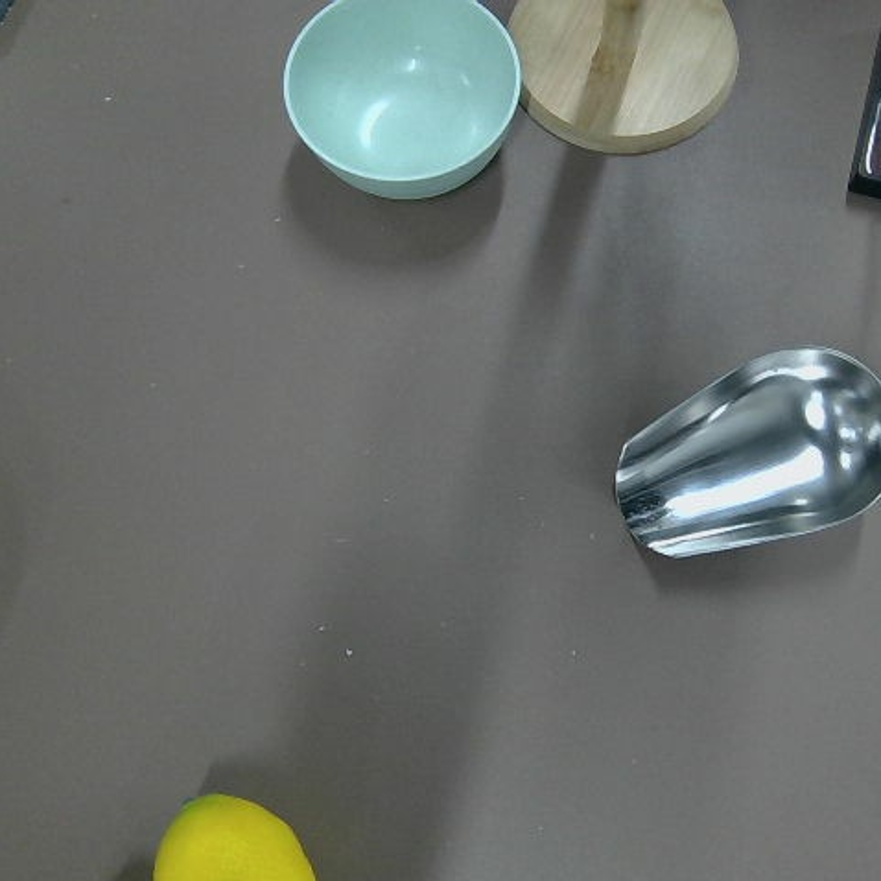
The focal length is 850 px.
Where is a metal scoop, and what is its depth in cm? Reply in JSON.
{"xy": [784, 450], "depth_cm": 45.3}
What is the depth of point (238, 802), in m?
0.398
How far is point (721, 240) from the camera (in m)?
0.517
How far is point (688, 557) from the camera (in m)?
0.462
